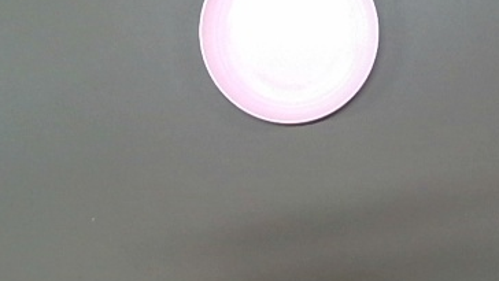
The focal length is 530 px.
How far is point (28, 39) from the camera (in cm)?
61.6
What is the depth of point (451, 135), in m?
0.615
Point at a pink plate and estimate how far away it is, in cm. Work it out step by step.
Pixel: (288, 23)
Edges: (200, 32), (377, 32)
Span in pixels = 377 - 200 = 177 px
Actual span ≈ 19.6 cm
Distance from the camera = focal length · actual span / span in pixels = 530 · 19.6 / 177 = 58.7 cm
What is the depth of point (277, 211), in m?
0.634
